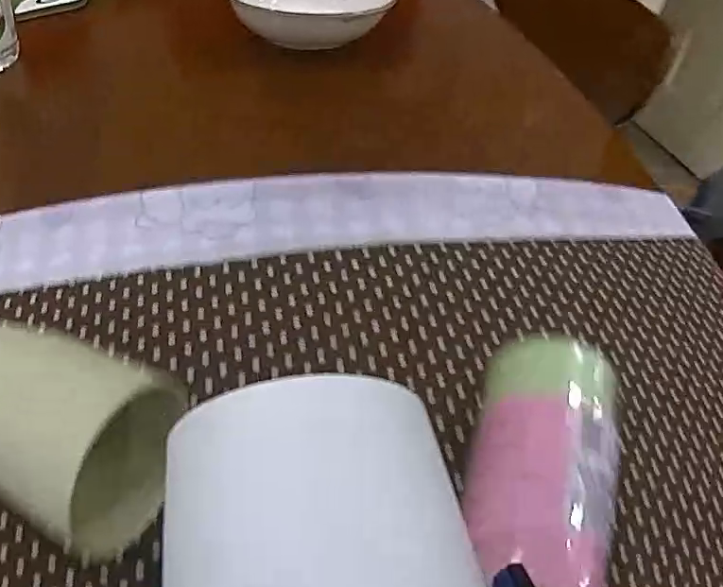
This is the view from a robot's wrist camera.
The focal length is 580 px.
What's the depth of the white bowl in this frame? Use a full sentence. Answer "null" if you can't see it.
In this image, the depth of the white bowl is roughly 23.8 in.
